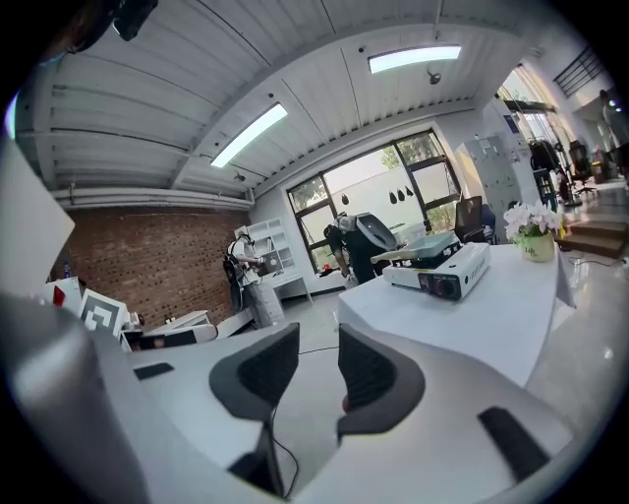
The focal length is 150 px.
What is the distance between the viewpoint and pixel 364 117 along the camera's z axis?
207.0 centimetres

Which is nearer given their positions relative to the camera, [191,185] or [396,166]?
[191,185]

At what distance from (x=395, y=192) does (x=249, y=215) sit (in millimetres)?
3530

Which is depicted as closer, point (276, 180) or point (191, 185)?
point (191, 185)

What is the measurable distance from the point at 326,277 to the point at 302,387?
2.352 meters

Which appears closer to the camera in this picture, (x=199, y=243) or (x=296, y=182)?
(x=199, y=243)

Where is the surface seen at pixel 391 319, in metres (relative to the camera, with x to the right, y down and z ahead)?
(0.206, 0.189, 0.372)

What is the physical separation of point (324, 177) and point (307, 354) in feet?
10.887

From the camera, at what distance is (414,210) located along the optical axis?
2.626 metres

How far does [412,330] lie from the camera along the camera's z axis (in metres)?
0.296

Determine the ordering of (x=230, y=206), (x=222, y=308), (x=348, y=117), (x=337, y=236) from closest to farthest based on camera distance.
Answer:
1. (x=337, y=236)
2. (x=348, y=117)
3. (x=222, y=308)
4. (x=230, y=206)

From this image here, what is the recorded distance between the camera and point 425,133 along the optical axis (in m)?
2.232

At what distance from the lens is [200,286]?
2162mm

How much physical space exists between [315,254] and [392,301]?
3.122 meters

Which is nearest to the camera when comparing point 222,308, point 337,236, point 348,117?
point 337,236

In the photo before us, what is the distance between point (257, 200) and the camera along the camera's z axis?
3518 mm

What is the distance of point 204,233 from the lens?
2.486 metres

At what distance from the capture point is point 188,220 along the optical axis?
221.5 centimetres

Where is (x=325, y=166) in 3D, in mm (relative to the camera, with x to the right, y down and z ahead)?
(163, -1860, 2970)

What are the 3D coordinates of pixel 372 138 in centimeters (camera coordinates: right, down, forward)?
(107.0, -223.3, 239.2)

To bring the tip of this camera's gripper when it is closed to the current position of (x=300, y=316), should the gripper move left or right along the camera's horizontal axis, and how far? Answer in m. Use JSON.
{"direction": "left", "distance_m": 0.319}

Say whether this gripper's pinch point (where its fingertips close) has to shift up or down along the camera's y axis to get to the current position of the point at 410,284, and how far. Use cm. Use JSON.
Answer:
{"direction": "down", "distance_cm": 6.5}

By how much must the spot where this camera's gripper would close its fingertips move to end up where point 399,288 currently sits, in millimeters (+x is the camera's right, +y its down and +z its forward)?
(326, 91, 426)

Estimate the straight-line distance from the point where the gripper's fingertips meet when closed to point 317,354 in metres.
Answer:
1.660

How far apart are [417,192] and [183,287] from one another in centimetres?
459.2

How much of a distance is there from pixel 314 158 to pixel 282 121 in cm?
112.5

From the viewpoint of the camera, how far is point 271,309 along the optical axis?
2561 millimetres
